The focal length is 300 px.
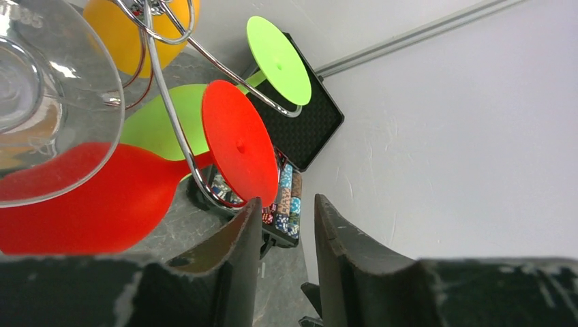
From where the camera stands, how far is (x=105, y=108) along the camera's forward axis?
0.369 feet

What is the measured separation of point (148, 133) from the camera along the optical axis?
0.25 metres

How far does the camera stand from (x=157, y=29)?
0.817ft

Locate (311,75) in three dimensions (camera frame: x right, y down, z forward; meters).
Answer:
(0.043, -0.218, 0.725)

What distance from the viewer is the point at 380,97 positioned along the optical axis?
0.82m

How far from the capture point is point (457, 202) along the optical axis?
0.72 m

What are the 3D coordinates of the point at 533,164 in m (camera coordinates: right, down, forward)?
(0.529, 0.000, 0.643)

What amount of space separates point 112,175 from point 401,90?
767 millimetres

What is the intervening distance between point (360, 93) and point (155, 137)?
2.293 ft

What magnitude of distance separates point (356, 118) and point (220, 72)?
398mm

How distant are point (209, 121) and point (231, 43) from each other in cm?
58.7

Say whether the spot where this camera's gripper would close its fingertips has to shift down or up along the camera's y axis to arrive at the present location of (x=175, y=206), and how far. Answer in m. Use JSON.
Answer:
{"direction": "down", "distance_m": 0.055}

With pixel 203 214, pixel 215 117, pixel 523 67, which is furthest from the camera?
pixel 523 67

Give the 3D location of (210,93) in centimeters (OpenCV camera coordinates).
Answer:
(-4.5, -3.8, 16.0)

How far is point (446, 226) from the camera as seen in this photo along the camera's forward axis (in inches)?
28.56

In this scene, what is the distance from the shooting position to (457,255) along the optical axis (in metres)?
0.71

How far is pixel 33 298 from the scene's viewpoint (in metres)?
0.03

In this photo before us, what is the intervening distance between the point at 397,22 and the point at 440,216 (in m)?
0.49

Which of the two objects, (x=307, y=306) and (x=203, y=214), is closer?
(x=203, y=214)

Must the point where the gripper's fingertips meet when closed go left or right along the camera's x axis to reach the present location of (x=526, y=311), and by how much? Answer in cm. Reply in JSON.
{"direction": "right", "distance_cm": 2.6}

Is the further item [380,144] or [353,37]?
[380,144]

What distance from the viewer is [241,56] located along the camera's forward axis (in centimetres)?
73.1

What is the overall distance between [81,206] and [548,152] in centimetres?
81.9

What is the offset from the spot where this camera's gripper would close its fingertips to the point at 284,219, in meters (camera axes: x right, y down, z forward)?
(-0.020, 0.111, 0.548)

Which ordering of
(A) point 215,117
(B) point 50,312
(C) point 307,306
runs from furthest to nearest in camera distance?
(C) point 307,306 > (A) point 215,117 > (B) point 50,312

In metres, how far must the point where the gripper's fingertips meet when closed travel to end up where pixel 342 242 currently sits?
0.07

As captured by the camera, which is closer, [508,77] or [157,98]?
[157,98]
